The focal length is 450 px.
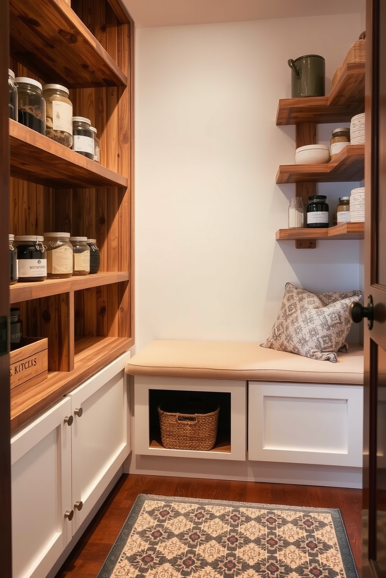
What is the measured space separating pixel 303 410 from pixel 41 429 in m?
1.23

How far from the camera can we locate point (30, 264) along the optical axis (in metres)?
1.49

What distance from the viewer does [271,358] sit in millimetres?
2217

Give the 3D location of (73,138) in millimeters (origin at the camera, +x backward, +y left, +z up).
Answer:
(-1819, 480, 605)

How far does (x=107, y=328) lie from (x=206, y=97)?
1.41 metres

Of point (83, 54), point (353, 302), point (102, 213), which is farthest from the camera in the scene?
point (102, 213)

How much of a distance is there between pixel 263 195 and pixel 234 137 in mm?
364

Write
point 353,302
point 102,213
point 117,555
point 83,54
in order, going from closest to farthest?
1. point 353,302
2. point 117,555
3. point 83,54
4. point 102,213

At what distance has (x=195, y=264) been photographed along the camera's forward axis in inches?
103

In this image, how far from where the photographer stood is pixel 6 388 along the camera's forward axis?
67 centimetres

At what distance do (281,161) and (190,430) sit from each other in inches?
59.7

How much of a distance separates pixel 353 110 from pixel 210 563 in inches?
84.3

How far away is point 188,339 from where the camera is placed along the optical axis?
264 centimetres

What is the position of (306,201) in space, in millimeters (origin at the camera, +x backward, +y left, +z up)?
(-2473, -620, 476)

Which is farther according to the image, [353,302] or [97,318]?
[97,318]

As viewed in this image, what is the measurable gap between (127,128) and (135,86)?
341 millimetres

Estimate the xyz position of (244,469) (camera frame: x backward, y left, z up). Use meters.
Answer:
(-2.24, -0.26, -0.89)

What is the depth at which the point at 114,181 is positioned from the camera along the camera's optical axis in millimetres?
2209

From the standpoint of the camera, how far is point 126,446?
2.26m

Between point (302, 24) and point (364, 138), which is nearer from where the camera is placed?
point (364, 138)

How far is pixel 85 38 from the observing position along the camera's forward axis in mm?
1766

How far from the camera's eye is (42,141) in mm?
1395

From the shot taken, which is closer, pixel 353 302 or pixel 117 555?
pixel 353 302
